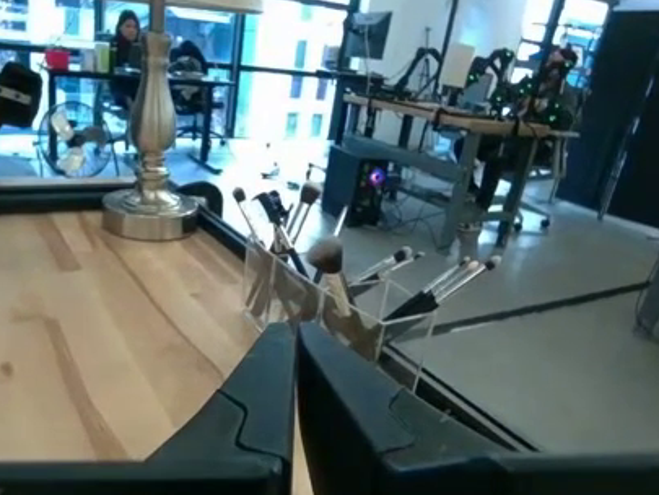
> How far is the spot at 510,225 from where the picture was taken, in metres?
3.807 m
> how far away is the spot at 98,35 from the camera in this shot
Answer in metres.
3.839 m
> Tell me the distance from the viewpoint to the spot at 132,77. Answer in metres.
4.108 m
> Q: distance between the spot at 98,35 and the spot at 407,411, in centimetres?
447.4 cm
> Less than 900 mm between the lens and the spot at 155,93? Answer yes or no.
Yes
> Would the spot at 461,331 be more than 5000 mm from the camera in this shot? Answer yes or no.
No
